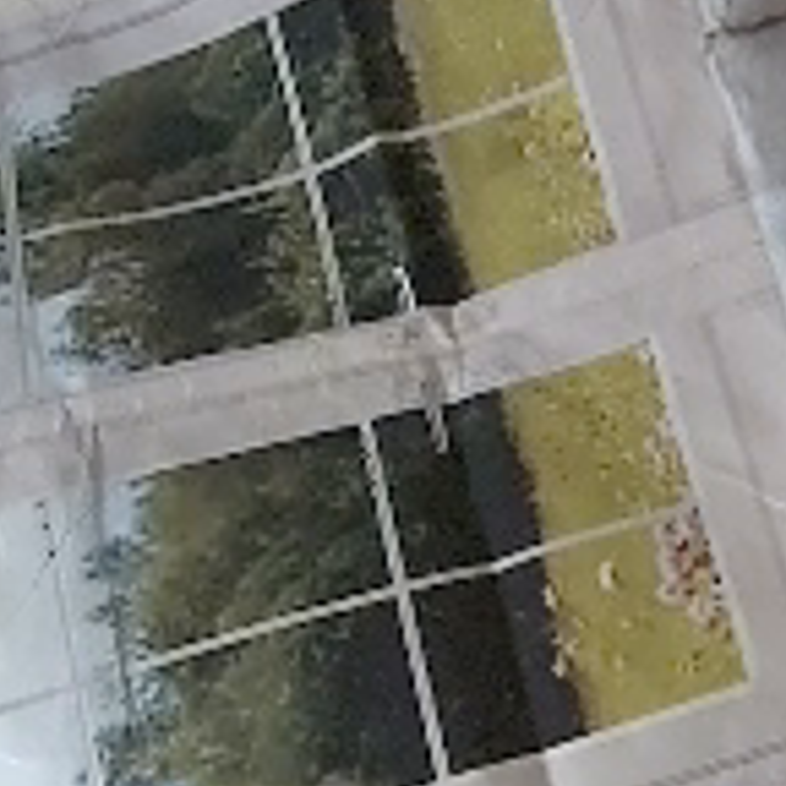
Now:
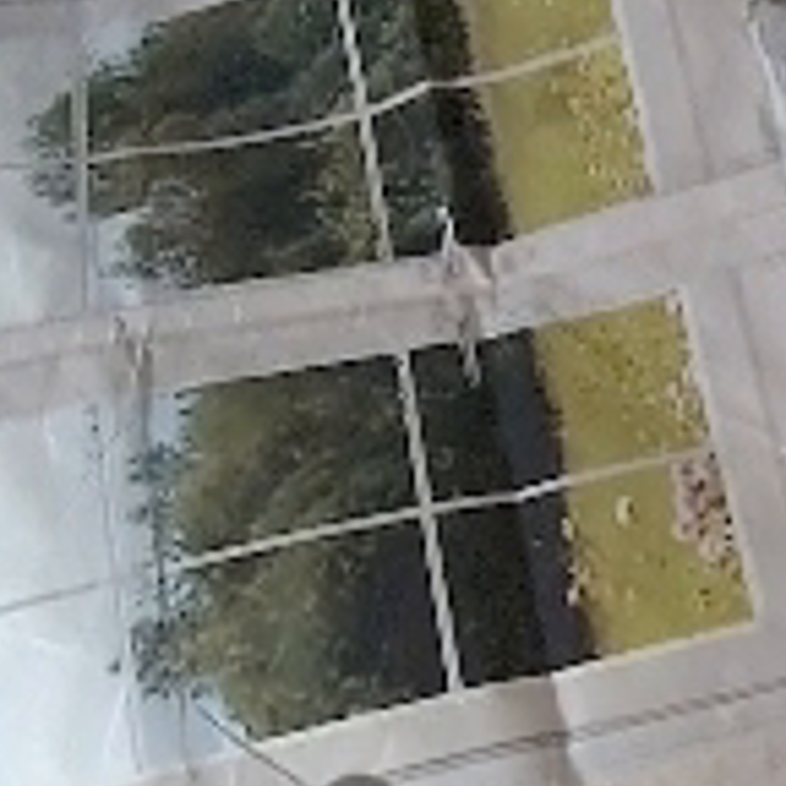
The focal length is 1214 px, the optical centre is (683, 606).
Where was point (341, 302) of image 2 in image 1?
[299, 373]
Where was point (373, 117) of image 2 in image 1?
[320, 175]
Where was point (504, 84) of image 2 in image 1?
[455, 134]
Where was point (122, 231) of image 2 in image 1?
[63, 313]
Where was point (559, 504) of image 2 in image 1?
[539, 573]
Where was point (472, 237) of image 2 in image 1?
[430, 296]
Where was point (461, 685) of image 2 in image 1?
[447, 771]
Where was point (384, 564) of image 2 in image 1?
[361, 649]
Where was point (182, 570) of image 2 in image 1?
[149, 669]
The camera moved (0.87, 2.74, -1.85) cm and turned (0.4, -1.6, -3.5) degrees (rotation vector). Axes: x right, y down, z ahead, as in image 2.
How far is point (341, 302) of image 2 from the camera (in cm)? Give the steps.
In image 1: (299, 373)
Lens distortion: small, but non-square pixels can throw off triangulation
Estimated depth ≈ 54.0 cm
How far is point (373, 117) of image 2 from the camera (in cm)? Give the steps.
In image 1: (320, 175)
Lens distortion: small, but non-square pixels can throw off triangulation
Estimated depth ≈ 56.5 cm
